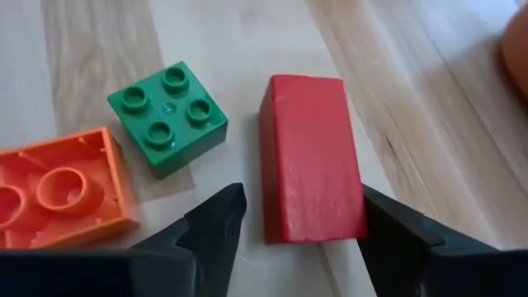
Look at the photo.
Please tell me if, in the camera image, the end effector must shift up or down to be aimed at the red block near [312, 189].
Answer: up
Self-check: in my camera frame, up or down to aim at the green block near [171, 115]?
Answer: up
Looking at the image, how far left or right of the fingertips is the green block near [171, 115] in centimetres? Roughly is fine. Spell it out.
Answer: four centimetres to the left
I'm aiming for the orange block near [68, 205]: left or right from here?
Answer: left
